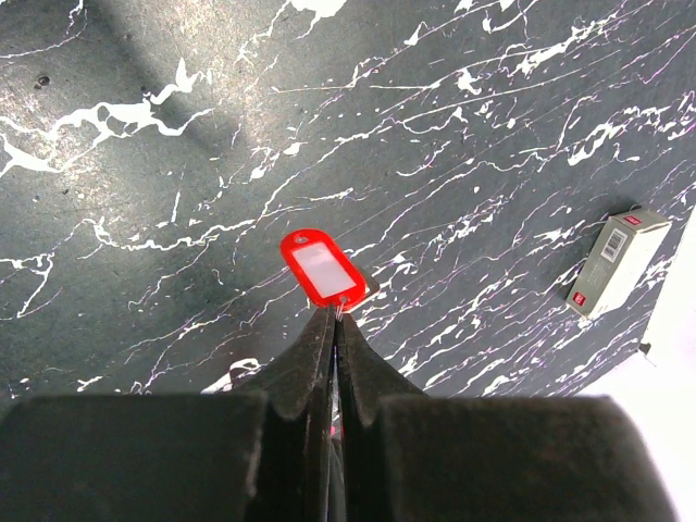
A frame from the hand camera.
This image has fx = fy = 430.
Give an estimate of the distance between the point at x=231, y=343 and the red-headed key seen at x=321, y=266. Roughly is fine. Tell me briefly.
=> It's about 15 centimetres.
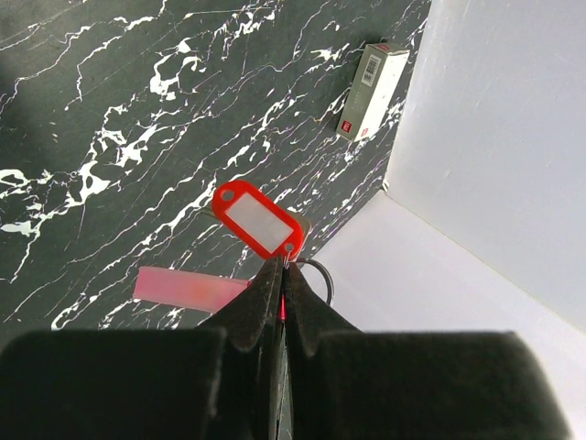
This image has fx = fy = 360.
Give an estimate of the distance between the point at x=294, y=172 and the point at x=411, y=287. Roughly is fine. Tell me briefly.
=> It's about 44 centimetres.
